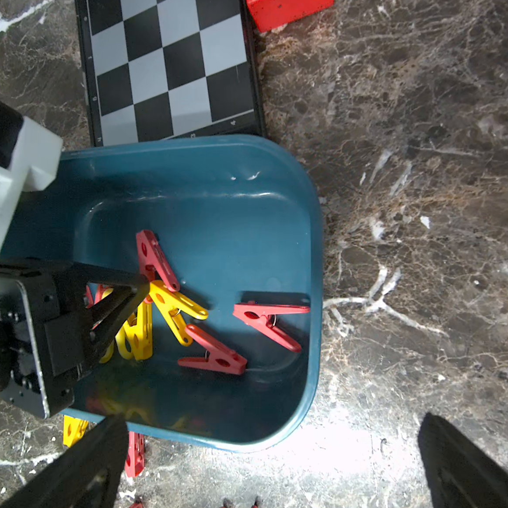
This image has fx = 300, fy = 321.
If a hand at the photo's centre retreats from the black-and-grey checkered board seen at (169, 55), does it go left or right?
right
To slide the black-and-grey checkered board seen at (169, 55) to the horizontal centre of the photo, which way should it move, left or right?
right
